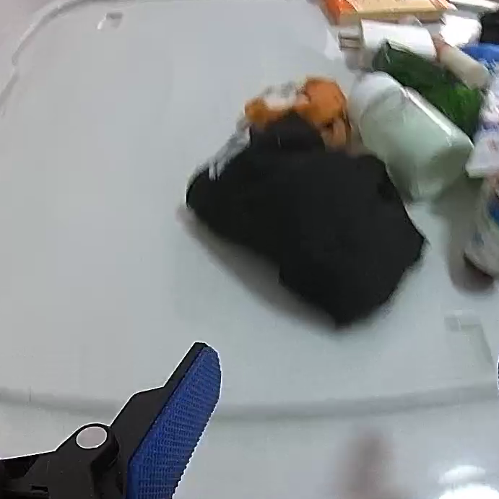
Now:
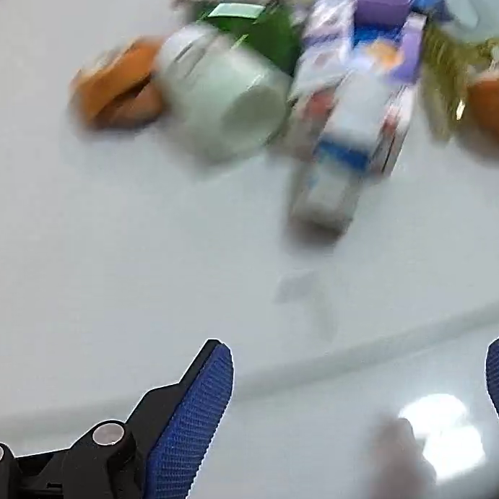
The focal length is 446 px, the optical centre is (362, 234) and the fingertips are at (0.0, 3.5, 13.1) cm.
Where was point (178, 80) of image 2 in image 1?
[372, 125]
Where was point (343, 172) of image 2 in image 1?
out of view
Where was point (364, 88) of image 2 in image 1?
out of view
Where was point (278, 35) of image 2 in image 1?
[456, 101]
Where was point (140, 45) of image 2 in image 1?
[320, 84]
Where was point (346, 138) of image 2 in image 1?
out of view
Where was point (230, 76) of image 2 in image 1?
[427, 132]
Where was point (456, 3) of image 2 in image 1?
out of view
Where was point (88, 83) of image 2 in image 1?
[278, 107]
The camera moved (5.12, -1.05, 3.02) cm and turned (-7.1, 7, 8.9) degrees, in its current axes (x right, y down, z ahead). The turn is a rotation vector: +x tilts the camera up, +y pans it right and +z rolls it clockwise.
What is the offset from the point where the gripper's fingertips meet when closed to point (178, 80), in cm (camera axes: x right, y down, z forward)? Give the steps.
Same point in image 1: (372, 125)
Lens distortion: too large to triangulate
Depth by eye ≈ 19.3 cm
Right of the camera ≈ -8.9 cm
Down from the camera ≈ -7.4 cm
From the fingertips = (right, down, depth) - fingertips = (-8.9, -7.4, 19.3) - (0.0, 3.5, 13.1) = (-8.9, -10.9, 6.2) cm
Between the fingers? no
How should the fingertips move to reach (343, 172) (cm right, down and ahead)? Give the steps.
Same point in image 1: out of view, so can't triangulate
Depth by eye ≈ 17.3 cm
Right of the camera = (x - centre x) × depth / focal length = (343 - 362) × 17.3 / 446 = -0.7 cm
Down from the camera = (y - centre y) × depth / focal length = (172 - 234) × 17.3 / 446 = -2.4 cm
From the fingertips = (right, down, depth) - fingertips = (-0.7, -2.4, 17.3) - (0.0, 3.5, 13.1) = (-0.7, -5.9, 4.2) cm
Between the fingers? no
